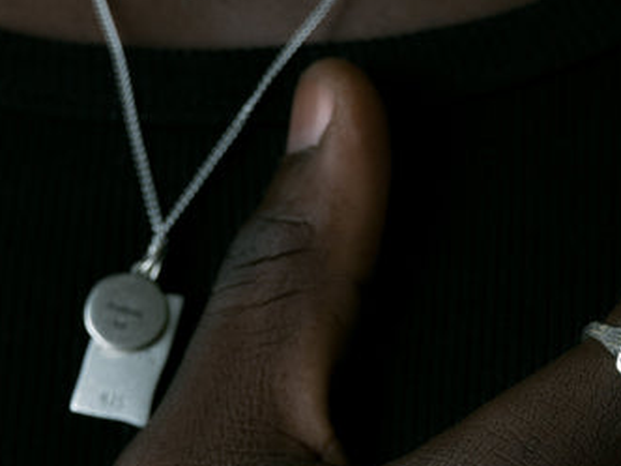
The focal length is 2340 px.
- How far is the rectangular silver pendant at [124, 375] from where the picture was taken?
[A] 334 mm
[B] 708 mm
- [A] 334 mm
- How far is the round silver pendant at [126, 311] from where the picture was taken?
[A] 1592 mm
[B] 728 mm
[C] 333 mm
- [C] 333 mm
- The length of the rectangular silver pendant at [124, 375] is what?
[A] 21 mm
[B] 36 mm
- [A] 21 mm
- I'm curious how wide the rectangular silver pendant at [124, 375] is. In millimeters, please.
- 12 mm
